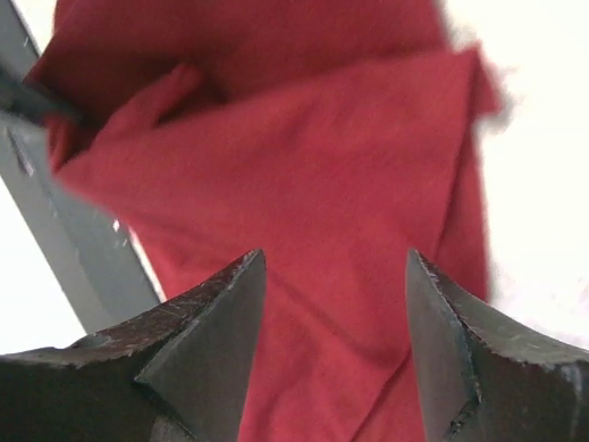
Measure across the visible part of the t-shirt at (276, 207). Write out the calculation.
Real size ~ 16.8 cm
Edge pixels: (104, 207), (484, 207)
Size in the image = 484 - 104 = 380 px
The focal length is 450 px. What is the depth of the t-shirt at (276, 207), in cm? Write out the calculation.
Depth = focal length * real size / size in the image = 450 * 16.8 / 380 = 19.9 cm
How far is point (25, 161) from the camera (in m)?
0.341
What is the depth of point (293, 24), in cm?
18.0
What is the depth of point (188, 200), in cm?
19.9
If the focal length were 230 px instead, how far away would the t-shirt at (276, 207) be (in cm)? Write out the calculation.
Depth = focal length * real size / size in the image = 230 * 16.8 / 380 = 10.2 cm
